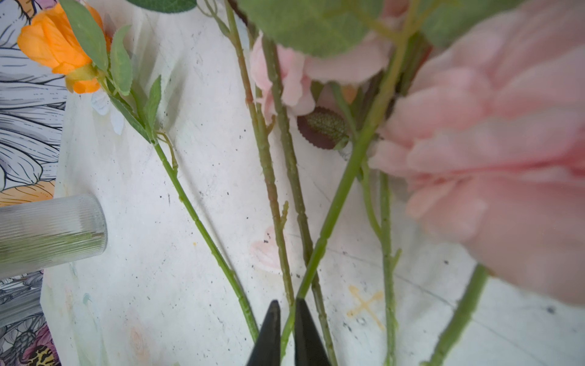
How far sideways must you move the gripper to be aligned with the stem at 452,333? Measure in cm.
Right 7.8 centimeters
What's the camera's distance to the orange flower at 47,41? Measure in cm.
Roughly 18.4 centimeters
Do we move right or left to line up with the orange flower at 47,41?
Left
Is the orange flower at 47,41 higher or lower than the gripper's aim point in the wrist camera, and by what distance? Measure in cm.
Up 11.8 centimeters
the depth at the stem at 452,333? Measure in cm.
Roughly 9.7 centimeters
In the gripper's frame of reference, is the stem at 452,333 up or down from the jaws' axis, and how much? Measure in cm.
Down 1.2 centimeters
